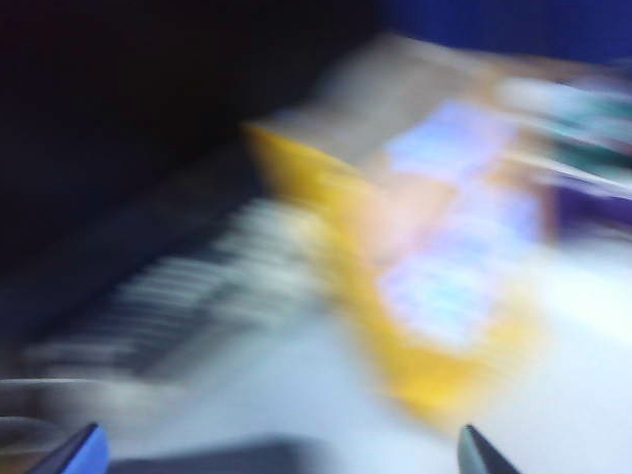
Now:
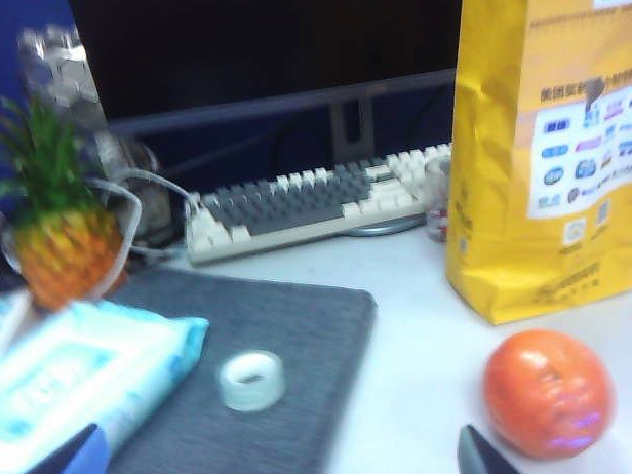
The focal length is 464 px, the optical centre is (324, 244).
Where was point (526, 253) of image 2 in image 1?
[436, 379]
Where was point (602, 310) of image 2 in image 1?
[515, 378]
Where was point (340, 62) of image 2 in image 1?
[183, 182]
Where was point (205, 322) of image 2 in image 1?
out of view
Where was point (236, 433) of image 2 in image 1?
out of view
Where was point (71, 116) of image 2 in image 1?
out of view
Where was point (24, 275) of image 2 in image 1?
out of view
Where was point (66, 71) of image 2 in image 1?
out of view
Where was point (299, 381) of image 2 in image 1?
out of view
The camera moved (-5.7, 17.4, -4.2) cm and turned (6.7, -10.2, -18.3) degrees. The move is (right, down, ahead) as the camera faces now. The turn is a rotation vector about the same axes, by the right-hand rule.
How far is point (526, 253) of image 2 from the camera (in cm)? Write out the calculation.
In image 1: (436, 379)
Lens distortion: small
Corrected for the turn = (436, 379) rotated by (-6.7, 10.2, 18.3) degrees = (471, 494)
Shift in y = 494 - 253 = 241 px
Pixels from centre = 494 - 244 = 250 px
Depth = (focal length * move down - pixels from centre * move ahead) / shift = (464 * 17.4 - 250 * (-4.2)) / 241 = (8073.6 - (-1050)) / 241 = 9123.6 / 241 = 37.9 cm
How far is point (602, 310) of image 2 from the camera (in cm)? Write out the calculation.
In image 1: (515, 378)
Lens distortion: small
Corrected for the turn = (515, 378) rotated by (-6.7, 10.2, 18.3) degrees = (561, 530)
Shift in y = 530 - 310 = 220 px
Pixels from centre = 530 - 244 = 286 px
Depth = (focal length * move down - pixels from centre * move ahead) / shift = (464 * 17.4 - 286 * (-4.2)) / 220 = (8073.6 - (-1201.2)) / 220 = 9274.8 / 220 = 42.2 cm
